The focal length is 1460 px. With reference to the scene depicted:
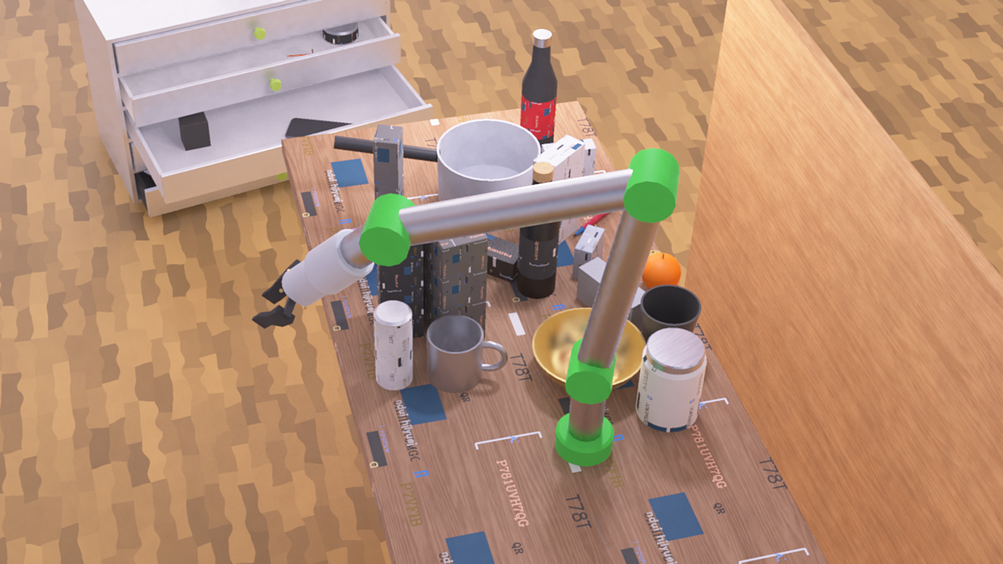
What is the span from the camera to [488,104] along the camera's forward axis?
3785 millimetres

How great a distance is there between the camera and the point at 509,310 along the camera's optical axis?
223.5 centimetres

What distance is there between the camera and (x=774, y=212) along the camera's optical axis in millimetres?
2566

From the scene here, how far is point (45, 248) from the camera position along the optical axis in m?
3.30

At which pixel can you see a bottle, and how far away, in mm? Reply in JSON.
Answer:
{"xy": [539, 248], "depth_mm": 2190}

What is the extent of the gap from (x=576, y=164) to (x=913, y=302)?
550 mm

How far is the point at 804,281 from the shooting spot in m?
2.49

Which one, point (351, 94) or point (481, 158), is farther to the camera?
point (351, 94)

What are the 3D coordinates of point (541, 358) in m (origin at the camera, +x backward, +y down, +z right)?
(-2.121, 0.111, 0.058)

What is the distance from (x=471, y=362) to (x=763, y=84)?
816 mm

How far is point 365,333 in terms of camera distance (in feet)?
7.18

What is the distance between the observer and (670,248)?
11.057 ft

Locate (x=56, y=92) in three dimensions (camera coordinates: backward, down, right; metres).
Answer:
(-3.766, -0.489, -1.147)

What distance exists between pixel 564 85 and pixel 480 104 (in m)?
0.24

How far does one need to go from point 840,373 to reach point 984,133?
160.2 cm

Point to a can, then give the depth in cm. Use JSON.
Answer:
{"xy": [393, 345], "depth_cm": 203.5}

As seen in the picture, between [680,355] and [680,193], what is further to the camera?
[680,193]

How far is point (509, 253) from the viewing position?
7.473 feet

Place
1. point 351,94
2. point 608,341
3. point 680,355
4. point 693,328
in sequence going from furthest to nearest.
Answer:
point 351,94 → point 693,328 → point 680,355 → point 608,341
